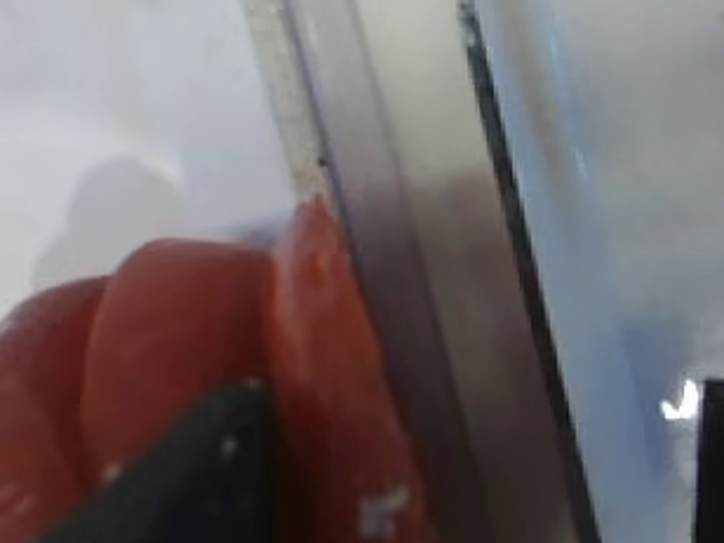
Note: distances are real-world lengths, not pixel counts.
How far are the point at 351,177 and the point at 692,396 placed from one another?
0.062 meters

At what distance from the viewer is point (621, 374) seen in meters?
0.176

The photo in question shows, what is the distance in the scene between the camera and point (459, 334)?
0.181 metres

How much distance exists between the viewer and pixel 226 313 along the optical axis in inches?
6.05

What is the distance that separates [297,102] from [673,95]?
57 millimetres

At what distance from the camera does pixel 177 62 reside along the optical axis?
181 mm

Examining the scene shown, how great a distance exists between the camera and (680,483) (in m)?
0.178

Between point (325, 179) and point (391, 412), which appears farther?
point (325, 179)

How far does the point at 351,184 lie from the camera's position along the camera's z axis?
0.179 m

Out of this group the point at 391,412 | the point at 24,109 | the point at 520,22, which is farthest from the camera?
the point at 24,109

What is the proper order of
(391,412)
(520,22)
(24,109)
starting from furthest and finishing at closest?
(24,109), (520,22), (391,412)

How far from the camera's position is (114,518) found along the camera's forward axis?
9.2 centimetres

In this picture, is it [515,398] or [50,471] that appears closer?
[50,471]

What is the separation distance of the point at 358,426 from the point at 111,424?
3.7 cm

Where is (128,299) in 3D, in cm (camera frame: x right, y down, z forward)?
(-3.0, 0.3, 15.3)

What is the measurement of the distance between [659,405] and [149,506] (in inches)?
4.05

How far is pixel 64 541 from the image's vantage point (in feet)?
0.294

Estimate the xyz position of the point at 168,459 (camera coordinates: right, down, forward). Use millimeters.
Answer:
(-16, 16, 102)

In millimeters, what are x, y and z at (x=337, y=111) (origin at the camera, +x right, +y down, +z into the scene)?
(-4, -25, 177)

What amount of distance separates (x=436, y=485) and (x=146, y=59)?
8.1cm

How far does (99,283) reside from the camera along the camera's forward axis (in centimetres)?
16.2

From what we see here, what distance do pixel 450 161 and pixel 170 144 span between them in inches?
1.76

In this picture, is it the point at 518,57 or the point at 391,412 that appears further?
the point at 518,57
